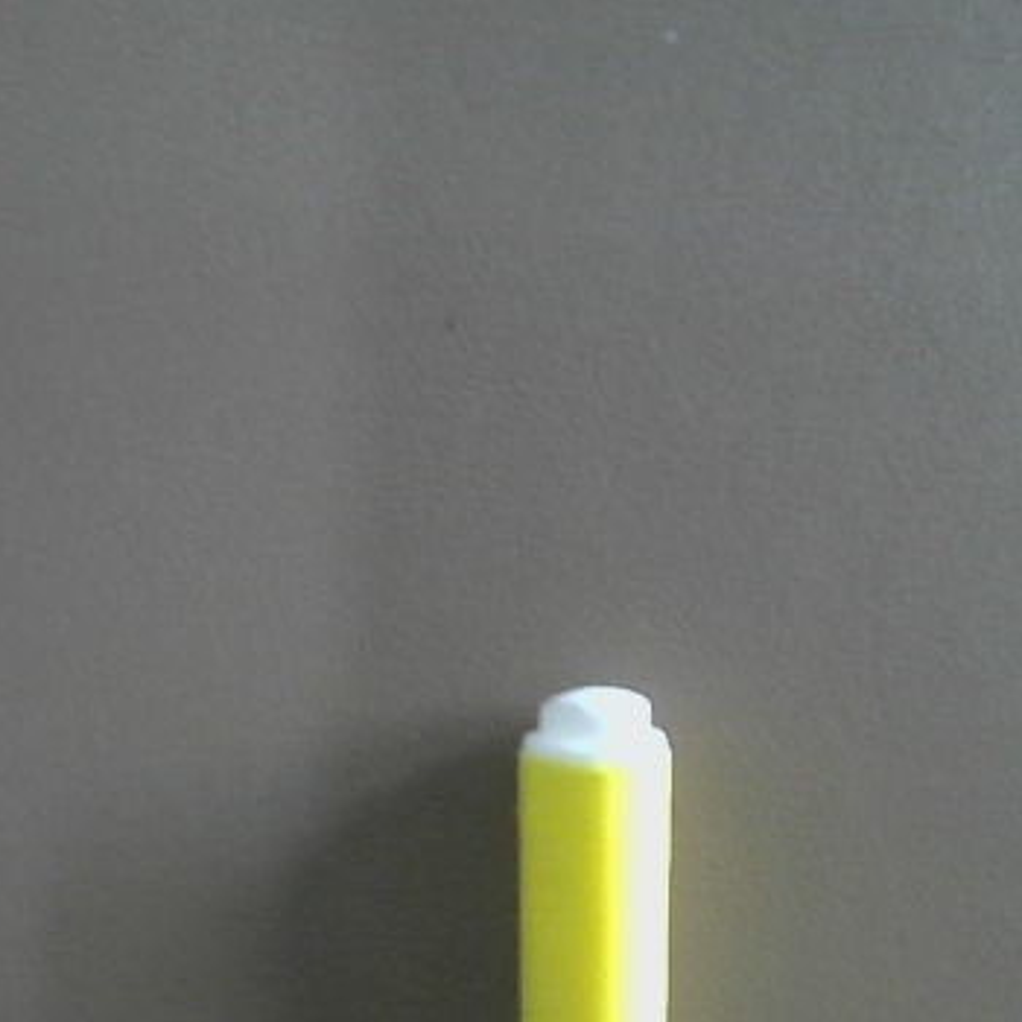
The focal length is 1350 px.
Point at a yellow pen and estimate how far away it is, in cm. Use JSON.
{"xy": [594, 760], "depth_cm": 12.4}
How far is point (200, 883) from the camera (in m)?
0.150
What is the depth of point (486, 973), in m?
0.151
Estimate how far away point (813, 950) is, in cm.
15.1
